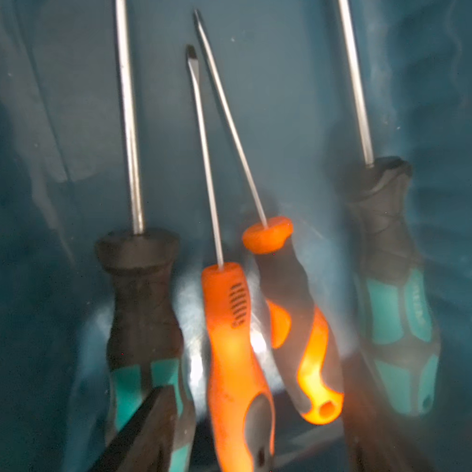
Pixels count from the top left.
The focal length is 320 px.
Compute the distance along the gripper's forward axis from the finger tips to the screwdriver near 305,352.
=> 0.017 meters.
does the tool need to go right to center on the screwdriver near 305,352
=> Yes.
